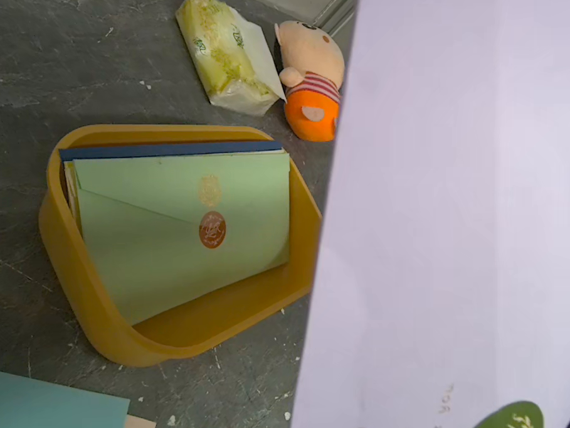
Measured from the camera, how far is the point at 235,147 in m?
0.40

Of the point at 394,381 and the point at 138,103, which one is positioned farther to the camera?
the point at 138,103

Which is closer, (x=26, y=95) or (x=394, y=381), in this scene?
(x=394, y=381)

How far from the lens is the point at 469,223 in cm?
7.9

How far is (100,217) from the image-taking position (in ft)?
0.94

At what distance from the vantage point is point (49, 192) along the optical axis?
0.889 feet

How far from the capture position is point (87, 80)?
41.2cm

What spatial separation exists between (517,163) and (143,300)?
0.29m

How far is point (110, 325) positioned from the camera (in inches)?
10.24

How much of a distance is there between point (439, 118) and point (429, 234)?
0.02 m

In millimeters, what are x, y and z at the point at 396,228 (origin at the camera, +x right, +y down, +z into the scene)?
(20, 3, 74)

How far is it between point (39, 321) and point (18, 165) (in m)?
0.11

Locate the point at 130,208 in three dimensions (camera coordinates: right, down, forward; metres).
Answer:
(-0.104, -0.003, 0.305)

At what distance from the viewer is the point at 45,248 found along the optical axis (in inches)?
12.09

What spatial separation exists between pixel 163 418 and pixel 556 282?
0.29 m

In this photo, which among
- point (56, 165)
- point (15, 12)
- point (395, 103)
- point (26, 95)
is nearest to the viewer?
point (395, 103)

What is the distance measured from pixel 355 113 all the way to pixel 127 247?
26.9cm

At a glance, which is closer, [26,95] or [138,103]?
[26,95]

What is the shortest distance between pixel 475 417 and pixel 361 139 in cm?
6.9

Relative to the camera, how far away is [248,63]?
20.57 inches

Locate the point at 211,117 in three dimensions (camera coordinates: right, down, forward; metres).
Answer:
(-0.081, -0.102, 0.506)

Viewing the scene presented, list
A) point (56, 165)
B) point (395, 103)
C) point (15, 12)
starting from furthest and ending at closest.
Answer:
point (15, 12)
point (56, 165)
point (395, 103)

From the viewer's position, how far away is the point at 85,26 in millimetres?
444
